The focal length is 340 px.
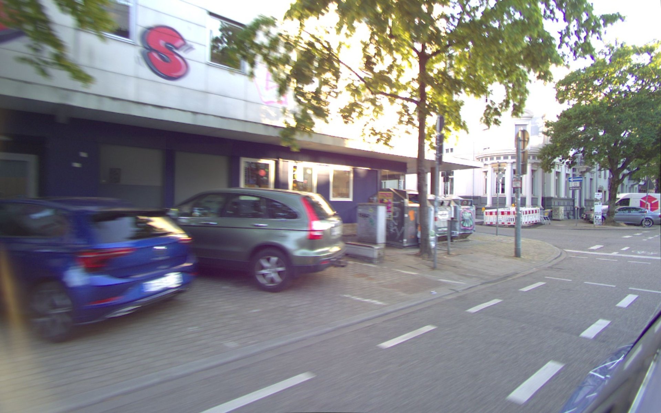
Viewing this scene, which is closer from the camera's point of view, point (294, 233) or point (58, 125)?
point (294, 233)

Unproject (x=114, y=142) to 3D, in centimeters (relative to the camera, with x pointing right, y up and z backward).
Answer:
(-530, 145, -855)

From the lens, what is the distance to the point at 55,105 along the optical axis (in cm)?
696

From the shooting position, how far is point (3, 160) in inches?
338

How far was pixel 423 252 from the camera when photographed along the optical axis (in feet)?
30.2

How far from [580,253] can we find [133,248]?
40.1 ft

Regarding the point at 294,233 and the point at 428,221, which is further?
the point at 428,221

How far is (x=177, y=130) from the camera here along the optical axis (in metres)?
9.46

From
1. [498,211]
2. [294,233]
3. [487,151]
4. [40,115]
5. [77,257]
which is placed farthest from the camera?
[487,151]

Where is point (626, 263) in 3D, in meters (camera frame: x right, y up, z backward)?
(7.88, -1.52, -8.96)

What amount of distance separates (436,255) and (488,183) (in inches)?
931

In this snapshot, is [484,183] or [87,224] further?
[484,183]

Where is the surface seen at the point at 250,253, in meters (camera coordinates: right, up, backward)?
(-1.25, -0.81, -5.69)

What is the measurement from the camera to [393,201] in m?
10.7

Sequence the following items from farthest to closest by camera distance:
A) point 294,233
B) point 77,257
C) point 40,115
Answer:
1. point 40,115
2. point 294,233
3. point 77,257

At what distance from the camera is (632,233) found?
17452 millimetres

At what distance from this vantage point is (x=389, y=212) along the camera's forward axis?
10835 millimetres

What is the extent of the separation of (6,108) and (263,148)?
6.17 m

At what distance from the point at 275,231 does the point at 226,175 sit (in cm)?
551

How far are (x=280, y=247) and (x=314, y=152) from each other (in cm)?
727

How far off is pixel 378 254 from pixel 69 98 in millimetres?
7207

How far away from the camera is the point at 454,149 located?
31.1 metres

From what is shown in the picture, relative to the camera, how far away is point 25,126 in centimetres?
745
